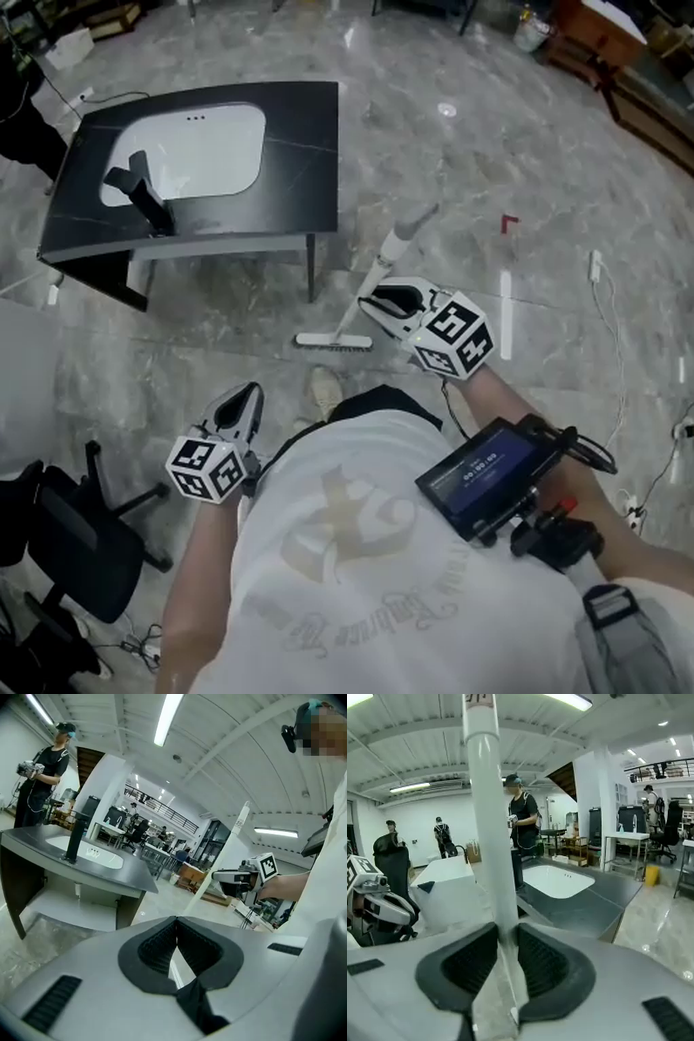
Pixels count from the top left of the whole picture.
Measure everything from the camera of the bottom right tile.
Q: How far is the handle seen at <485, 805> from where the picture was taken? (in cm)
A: 7.5 cm
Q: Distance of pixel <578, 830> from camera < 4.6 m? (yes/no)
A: yes
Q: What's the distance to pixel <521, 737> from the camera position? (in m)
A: 1.901 m
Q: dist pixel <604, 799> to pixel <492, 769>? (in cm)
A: 295.3 cm
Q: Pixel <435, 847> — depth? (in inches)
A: 147.4 in
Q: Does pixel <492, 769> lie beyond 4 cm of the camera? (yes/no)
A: yes
